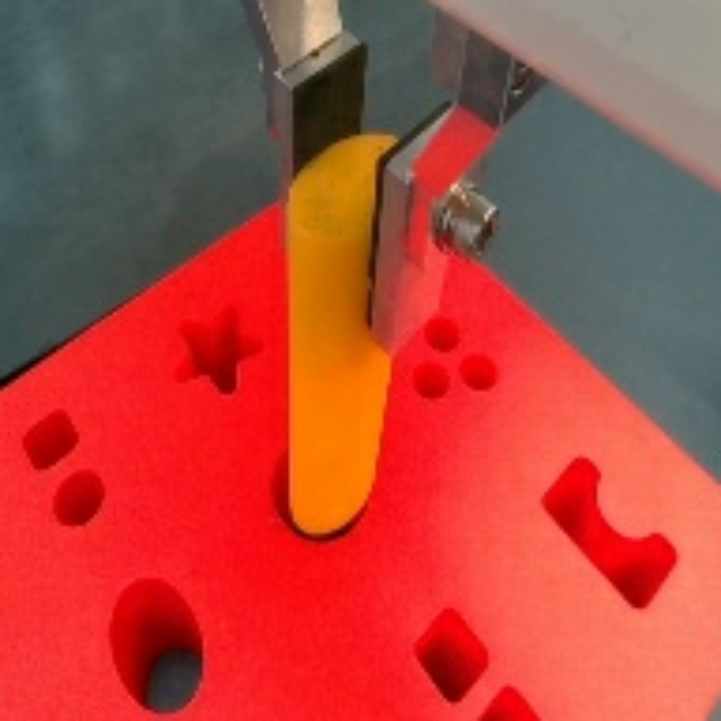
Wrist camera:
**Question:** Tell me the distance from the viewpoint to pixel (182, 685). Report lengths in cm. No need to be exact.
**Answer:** 22 centimetres

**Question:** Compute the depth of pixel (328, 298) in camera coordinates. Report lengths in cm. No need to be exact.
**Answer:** 15 centimetres

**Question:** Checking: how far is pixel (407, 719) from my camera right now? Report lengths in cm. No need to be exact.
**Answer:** 17 centimetres

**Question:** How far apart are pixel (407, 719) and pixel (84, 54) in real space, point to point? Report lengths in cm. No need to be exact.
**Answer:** 29 centimetres

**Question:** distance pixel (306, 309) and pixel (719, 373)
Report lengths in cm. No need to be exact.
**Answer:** 26 centimetres

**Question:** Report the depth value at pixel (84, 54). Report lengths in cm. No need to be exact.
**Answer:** 30 centimetres

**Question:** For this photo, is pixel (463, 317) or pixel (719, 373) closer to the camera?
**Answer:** Pixel (463, 317)

